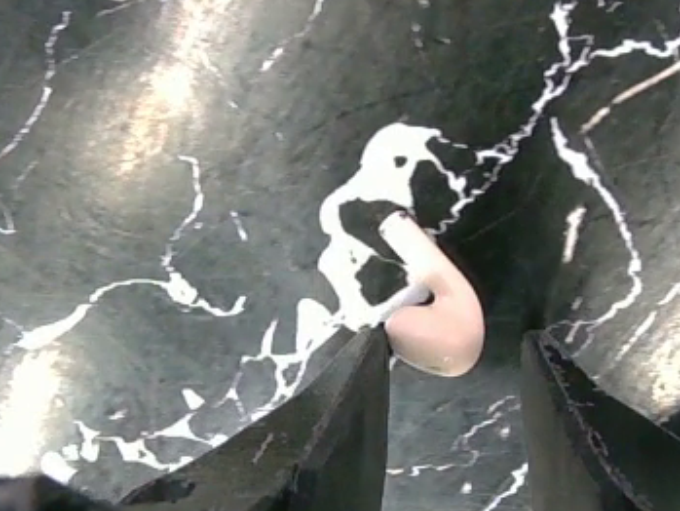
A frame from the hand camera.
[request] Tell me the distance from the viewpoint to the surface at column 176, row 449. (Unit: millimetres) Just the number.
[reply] 175
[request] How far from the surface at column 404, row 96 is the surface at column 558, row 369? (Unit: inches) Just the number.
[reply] 2.1
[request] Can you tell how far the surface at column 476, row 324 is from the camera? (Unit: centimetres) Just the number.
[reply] 14.6
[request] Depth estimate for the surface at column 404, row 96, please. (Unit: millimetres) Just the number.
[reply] 134
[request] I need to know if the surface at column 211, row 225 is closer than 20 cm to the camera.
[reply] Yes.
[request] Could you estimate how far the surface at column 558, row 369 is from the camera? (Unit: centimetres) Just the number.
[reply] 11.4
